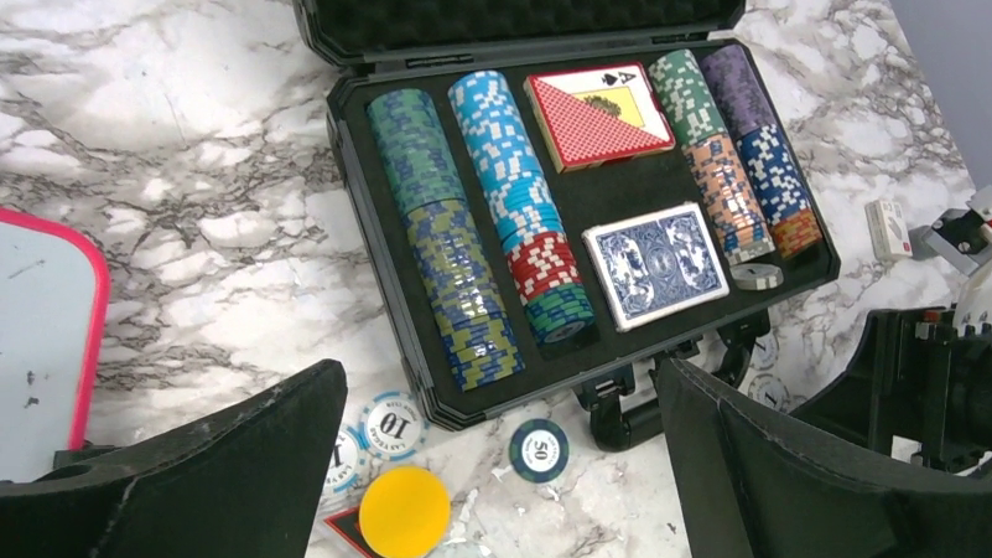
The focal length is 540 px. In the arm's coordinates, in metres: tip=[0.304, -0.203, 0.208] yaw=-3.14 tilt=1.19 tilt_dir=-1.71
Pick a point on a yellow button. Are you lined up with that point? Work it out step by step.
Yellow button: at (406, 507)
Spot straight below the gripper: (405, 422)
Gap right in the picture ~ 0.002 m
Gap up in the picture ~ -0.047 m
Picture right, in the arm's axes = (cos(yaw), sin(yaw)) = (cos(-3.14), sin(-3.14)) = (-1.000, -0.002)
Picture up, in the arm's axes = (-sin(yaw), cos(yaw)) = (0.002, -1.000)
Move = gap right * picture right + gap up * picture up = 0.002 * (-1.000, -0.002) + (-0.047) * (0.002, -1.000) = (-0.002, 0.047) m
Target = tip + move = (0.304, -0.203) + (-0.002, 0.047) = (0.302, -0.156) m
Length of the move = sqrt((-0.002)**2 + 0.047**2) = 0.047 m
Lined up (within 0.02 m)? 0.047 >= 0.02, so no
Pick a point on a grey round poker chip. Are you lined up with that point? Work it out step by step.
Grey round poker chip: at (756, 278)
Spot straight below the gripper: (405, 422)
Gap right in the picture ~ 0.223 m
Gap up in the picture ~ 0.098 m
Picture right, in the arm's axes = (cos(yaw), sin(yaw)) = (cos(-3.14), sin(-3.14)) = (-1.000, -0.002)
Picture up, in the arm's axes = (-sin(yaw), cos(yaw)) = (0.002, -1.000)
Move = gap right * picture right + gap up * picture up = 0.223 * (-1.000, -0.002) + 0.098 * (0.002, -1.000) = (-0.223, -0.098) m
Target = tip + move = (0.304, -0.203) + (-0.223, -0.098) = (0.081, -0.301) m
Length of the move = sqrt((-0.223)**2 + (-0.098)**2) = 0.244 m
Lined up (within 0.02 m)? 0.244 >= 0.02, so no
